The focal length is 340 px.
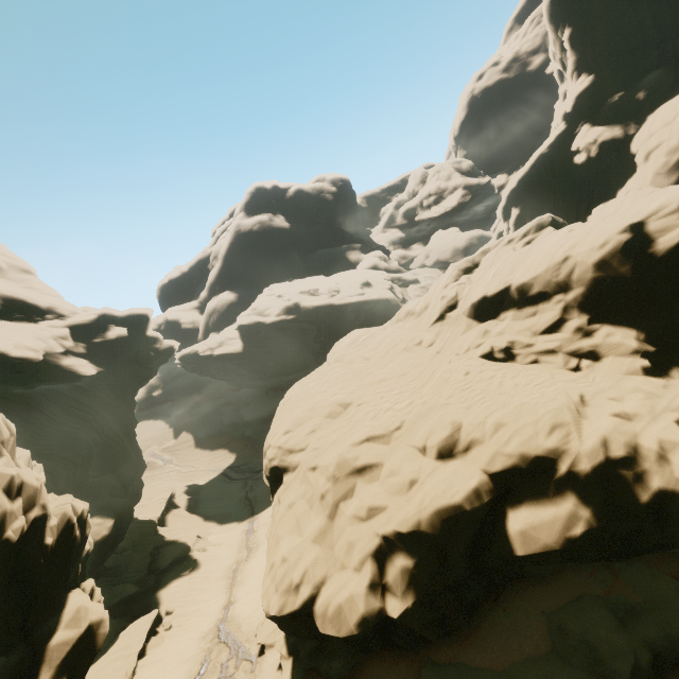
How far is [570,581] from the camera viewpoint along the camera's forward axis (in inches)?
387

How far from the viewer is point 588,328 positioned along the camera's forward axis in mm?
12508

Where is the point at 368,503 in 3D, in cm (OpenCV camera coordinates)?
(97, 545, 1130)

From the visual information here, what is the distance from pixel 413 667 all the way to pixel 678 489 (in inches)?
337

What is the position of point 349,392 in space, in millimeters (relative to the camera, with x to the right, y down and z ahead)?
(510, 2656, 17172)

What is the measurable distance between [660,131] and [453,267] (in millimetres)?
26497

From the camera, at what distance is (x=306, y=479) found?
13.4m

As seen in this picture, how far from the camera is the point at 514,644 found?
30.3ft

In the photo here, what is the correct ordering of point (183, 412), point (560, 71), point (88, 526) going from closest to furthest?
point (88, 526)
point (560, 71)
point (183, 412)

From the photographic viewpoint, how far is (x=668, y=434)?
898 cm

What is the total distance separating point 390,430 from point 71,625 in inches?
477

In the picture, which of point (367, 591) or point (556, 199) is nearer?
point (367, 591)

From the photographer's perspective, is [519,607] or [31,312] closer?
[519,607]

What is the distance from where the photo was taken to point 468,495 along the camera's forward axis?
9.89 m

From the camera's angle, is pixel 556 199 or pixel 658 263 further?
pixel 556 199

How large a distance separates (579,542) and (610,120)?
145 ft

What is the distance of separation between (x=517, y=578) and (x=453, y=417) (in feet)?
16.6

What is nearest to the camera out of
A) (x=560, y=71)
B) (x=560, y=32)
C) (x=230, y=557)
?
(x=230, y=557)

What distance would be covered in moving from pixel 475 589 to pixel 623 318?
10276mm

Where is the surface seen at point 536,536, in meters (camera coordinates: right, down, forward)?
(5.14, 5.14, 8.86)

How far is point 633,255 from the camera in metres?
11.9

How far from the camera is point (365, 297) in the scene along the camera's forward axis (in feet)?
161

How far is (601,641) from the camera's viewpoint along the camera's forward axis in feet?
28.1
